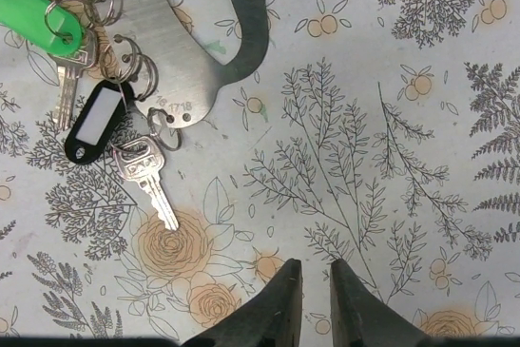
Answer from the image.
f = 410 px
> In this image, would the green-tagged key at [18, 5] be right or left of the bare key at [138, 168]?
Left
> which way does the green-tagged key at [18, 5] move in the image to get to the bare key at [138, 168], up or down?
Down
